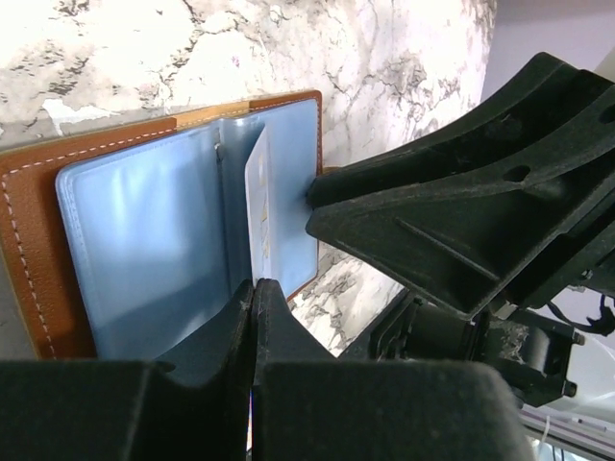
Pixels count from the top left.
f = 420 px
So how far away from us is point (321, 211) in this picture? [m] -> Approximately 0.176 m.
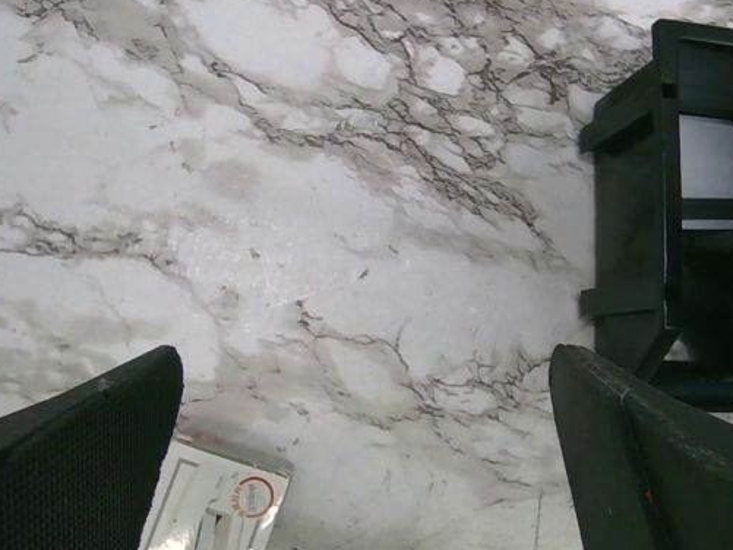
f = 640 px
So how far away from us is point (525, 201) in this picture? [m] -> Approximately 0.341 m.
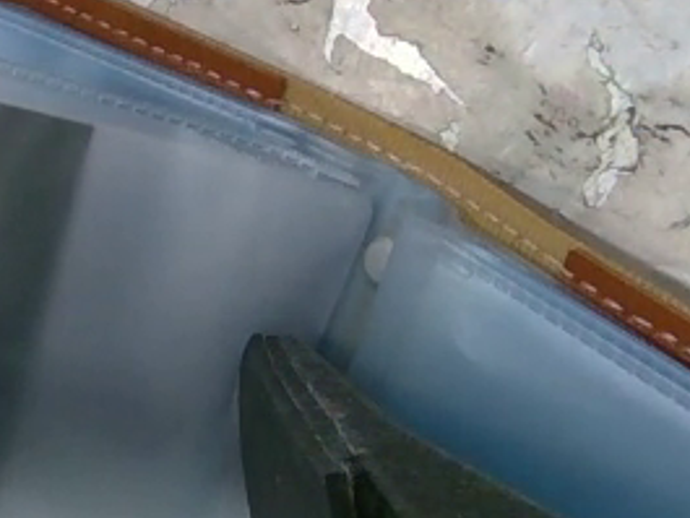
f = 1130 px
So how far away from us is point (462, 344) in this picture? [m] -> Approximately 0.139 m.
